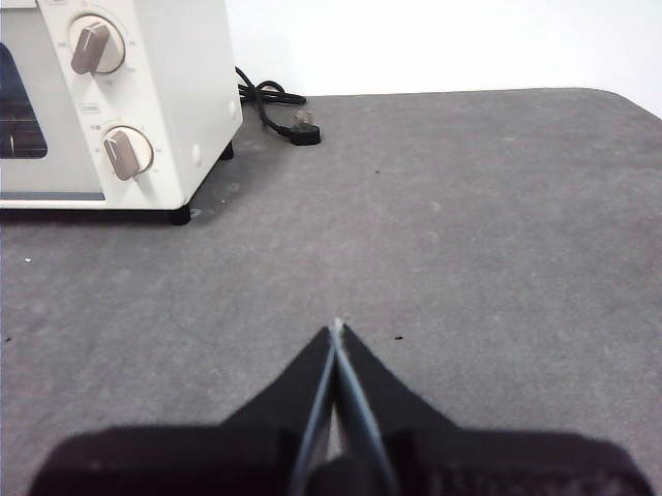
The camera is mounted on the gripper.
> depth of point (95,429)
24.1 cm
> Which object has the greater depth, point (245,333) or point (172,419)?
point (245,333)
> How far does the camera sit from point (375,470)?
7.8 cm
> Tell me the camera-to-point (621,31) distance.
67.0 cm
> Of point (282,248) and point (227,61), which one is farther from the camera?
point (227,61)
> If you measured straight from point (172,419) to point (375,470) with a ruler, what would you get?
19.9 cm
